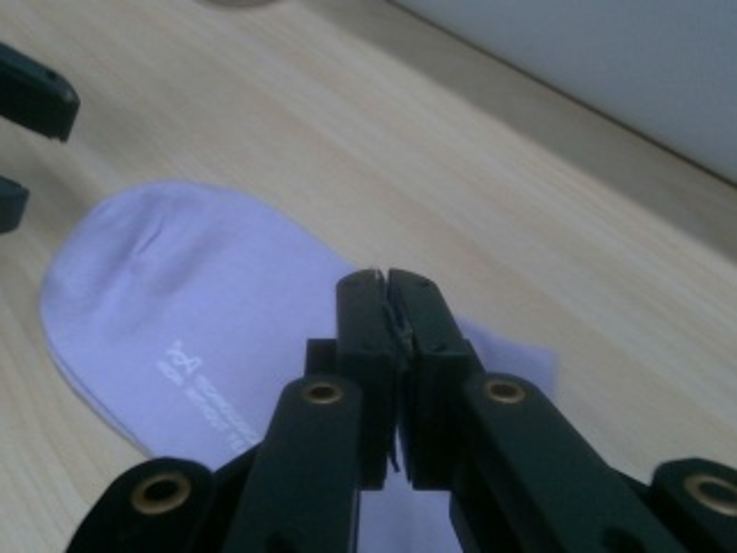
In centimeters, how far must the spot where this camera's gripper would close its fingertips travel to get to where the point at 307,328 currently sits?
5.2

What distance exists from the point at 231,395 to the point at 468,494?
95mm

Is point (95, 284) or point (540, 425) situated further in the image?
point (95, 284)

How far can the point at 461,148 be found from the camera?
0.655 feet

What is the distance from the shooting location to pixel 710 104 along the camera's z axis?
0.559 feet

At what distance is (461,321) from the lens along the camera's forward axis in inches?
6.37

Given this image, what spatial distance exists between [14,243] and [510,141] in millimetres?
193

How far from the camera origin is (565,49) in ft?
0.638

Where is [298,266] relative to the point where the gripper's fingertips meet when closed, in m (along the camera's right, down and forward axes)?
(-0.025, -0.010, 0.058)

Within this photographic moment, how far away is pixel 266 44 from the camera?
23.6 cm

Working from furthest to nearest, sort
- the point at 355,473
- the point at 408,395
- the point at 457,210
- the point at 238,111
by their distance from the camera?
1. the point at 238,111
2. the point at 457,210
3. the point at 408,395
4. the point at 355,473

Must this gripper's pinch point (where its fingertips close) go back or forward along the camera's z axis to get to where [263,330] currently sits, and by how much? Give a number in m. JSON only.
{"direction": "forward", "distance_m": 0.045}

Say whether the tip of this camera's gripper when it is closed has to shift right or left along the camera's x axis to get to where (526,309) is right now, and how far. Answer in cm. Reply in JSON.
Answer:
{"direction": "right", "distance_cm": 4.9}

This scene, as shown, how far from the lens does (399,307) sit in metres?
0.088

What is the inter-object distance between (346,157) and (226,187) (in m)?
0.048

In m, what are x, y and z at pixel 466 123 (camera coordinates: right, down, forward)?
(0.040, -0.063, 0.207)

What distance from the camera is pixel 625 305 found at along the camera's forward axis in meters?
0.165

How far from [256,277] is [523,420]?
12.1 cm

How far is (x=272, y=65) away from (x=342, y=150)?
64mm

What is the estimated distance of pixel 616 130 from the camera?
0.204 m

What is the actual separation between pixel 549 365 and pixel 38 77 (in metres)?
0.188

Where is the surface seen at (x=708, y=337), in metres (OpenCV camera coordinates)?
(0.103, 0.019, 0.159)

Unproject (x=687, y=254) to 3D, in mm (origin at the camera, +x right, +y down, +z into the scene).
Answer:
(107, -7, 175)

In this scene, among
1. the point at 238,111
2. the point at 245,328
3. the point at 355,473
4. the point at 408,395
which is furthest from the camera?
the point at 238,111

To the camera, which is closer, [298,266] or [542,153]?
[298,266]

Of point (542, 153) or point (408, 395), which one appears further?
point (542, 153)

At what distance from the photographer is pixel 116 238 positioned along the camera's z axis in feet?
0.563
